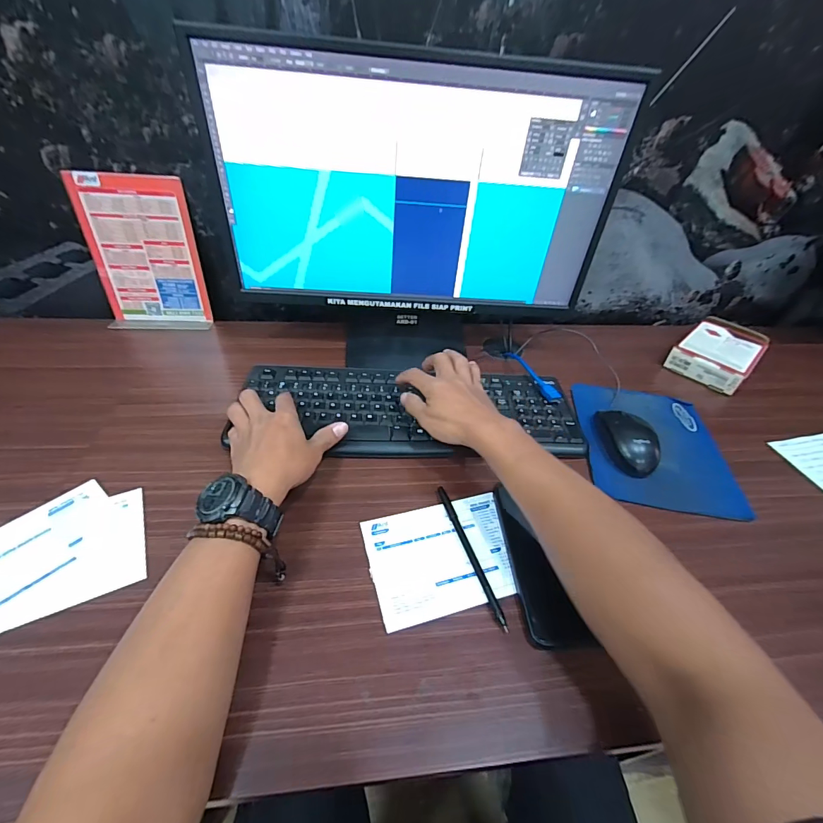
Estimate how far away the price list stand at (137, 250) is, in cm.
59.9
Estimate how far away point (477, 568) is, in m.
0.38
